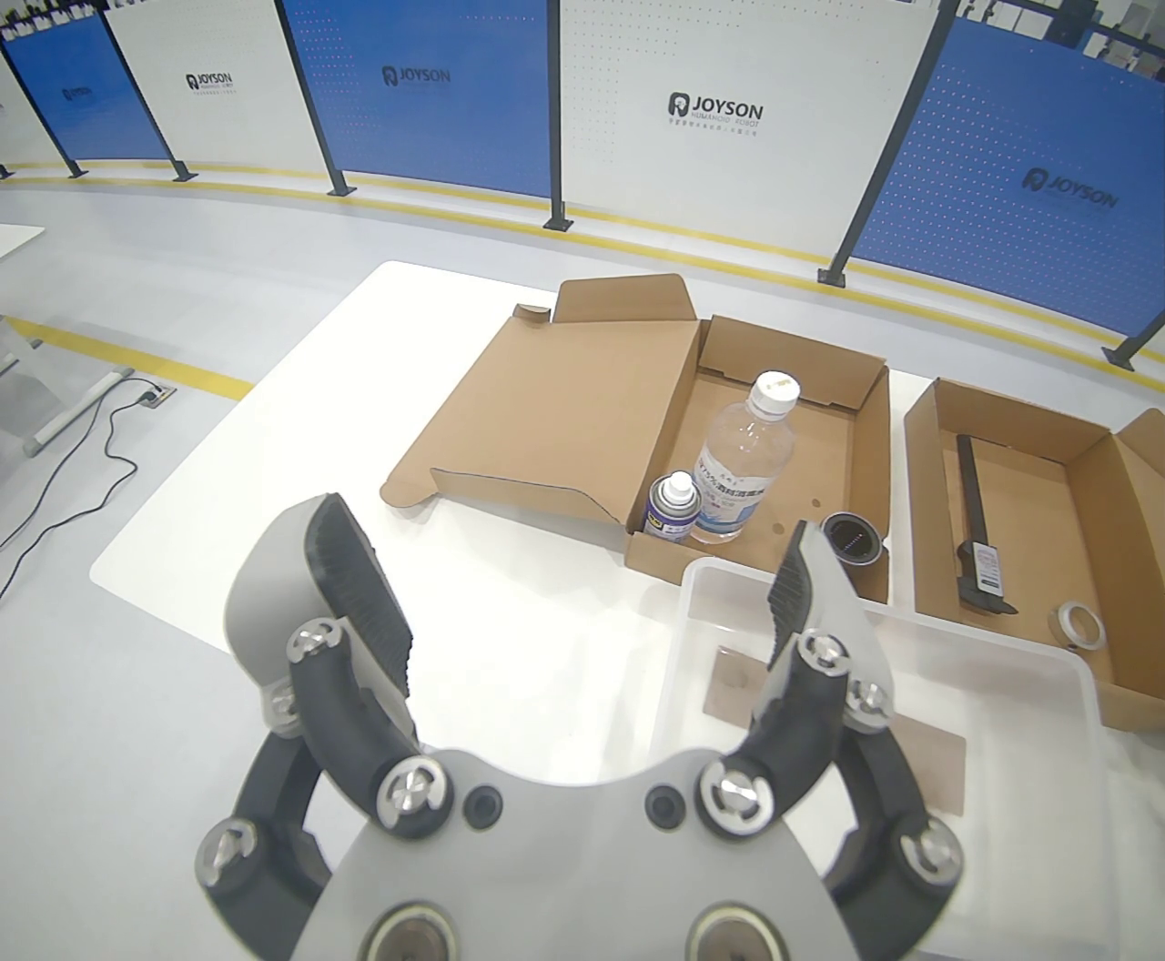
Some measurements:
the short spray can at pixel column 673, row 511 physical width = 1.6 inches.
real distance the short spray can at pixel column 673, row 511 to the dark round sleeve at pixel column 853, row 541 = 6.3 inches.
